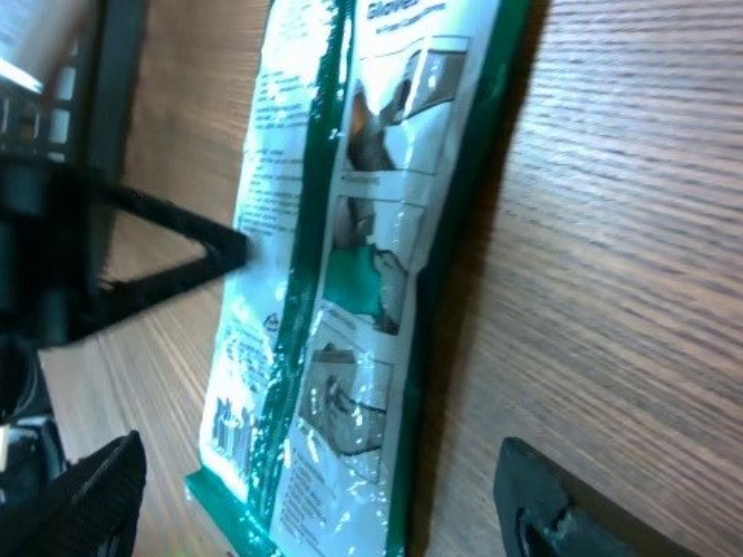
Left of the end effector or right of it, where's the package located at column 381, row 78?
Right, judging by the image.
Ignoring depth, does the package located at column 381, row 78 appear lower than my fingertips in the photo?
No.
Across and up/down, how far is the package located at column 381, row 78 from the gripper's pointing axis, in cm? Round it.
Move the gripper 2 cm to the right and 6 cm up.
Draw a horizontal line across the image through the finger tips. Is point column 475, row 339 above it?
Yes.
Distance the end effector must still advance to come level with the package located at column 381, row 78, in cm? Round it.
10 cm.
